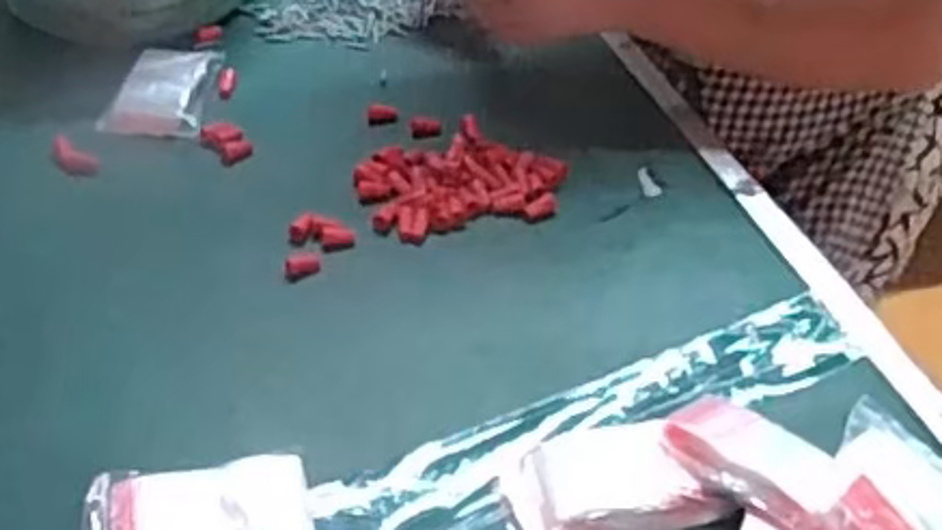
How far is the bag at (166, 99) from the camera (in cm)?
91.1
